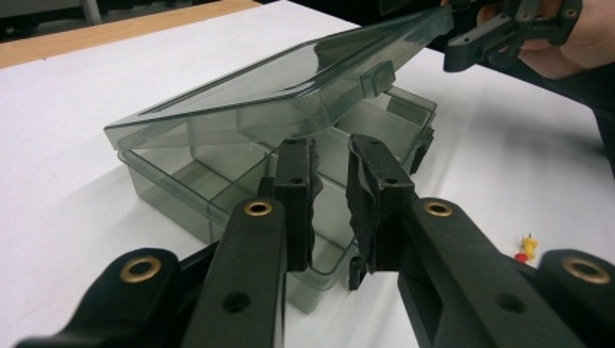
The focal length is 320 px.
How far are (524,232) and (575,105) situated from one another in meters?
0.344

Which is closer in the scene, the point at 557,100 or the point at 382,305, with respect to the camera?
the point at 382,305

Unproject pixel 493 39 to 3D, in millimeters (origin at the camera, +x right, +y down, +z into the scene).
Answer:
(119, -86, 200)

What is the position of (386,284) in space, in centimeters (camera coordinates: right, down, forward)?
(4.4, 6.2, 17.5)

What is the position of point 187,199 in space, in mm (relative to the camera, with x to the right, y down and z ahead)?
(-57, 12, 150)

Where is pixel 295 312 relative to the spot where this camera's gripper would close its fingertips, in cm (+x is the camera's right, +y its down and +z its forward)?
(-1.6, 6.7, 4.4)

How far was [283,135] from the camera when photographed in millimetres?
109

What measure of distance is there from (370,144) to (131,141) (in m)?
0.130

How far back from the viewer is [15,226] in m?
0.164

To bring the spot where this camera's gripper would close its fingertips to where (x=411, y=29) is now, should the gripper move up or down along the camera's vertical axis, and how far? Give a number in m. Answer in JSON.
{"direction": "up", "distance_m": 0.082}

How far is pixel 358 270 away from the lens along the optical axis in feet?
0.510

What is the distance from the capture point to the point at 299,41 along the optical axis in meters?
0.445

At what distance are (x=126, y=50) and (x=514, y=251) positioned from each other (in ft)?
1.302

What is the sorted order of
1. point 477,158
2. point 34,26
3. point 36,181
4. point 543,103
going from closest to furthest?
point 36,181 → point 477,158 → point 543,103 → point 34,26

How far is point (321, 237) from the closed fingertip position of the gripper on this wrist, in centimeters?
8.9

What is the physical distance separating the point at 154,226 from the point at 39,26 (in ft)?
7.021

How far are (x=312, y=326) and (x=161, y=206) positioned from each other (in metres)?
0.106

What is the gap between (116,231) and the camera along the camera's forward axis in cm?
17.2

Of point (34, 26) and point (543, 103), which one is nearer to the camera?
point (543, 103)

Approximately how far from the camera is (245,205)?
0.073 m

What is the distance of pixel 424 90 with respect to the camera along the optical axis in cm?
38.6

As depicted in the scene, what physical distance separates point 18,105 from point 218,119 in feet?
0.724

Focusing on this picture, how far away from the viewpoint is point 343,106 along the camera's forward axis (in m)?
0.113

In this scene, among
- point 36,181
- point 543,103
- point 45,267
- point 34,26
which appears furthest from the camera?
point 34,26

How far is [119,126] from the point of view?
0.539 feet

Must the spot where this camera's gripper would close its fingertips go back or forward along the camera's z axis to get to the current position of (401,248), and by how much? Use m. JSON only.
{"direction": "back", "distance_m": 0.031}

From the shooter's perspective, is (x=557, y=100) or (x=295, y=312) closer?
(x=295, y=312)
